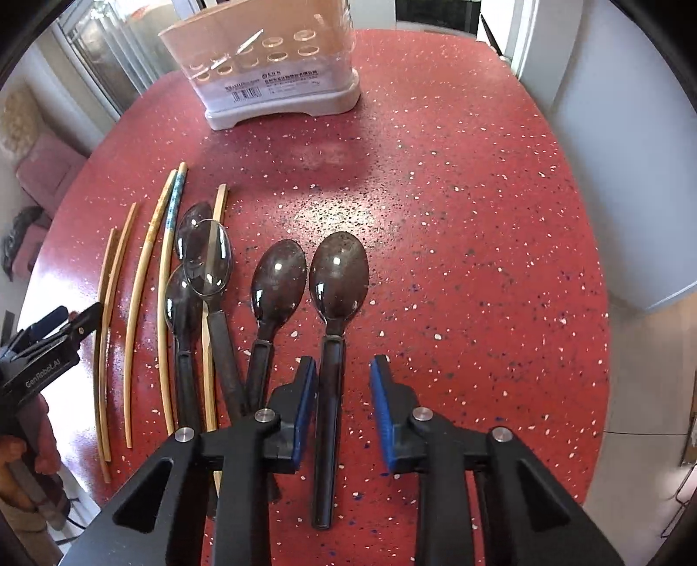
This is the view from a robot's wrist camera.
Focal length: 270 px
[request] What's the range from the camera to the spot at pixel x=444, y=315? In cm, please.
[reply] The depth is 13.4 centimeters.
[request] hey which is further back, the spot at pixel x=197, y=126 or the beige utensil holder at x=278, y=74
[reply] It's the spot at pixel x=197, y=126.
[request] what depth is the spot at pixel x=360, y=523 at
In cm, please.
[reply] It's about 10.3 centimeters away.
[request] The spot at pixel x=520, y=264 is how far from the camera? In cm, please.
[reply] About 13.7 centimeters from the camera.
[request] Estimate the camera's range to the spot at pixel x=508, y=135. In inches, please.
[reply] It's about 6.8 inches away.
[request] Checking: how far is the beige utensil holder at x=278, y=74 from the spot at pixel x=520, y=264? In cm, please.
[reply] About 22.9 centimeters, straight-line.
